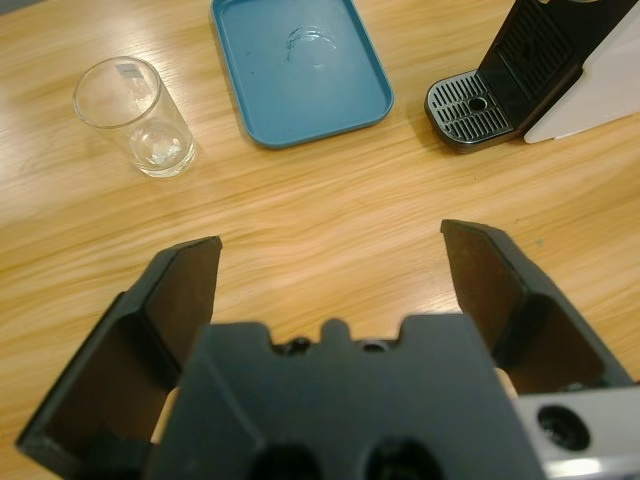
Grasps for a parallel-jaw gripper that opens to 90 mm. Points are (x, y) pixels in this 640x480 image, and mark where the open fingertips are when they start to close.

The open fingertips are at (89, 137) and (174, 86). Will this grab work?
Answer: Yes

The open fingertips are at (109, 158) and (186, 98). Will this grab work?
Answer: Yes

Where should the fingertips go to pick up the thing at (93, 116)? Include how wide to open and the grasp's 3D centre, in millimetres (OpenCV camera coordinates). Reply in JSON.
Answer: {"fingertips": [[92, 144], [178, 88]], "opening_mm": 90, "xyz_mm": [-172, -129, 265]}

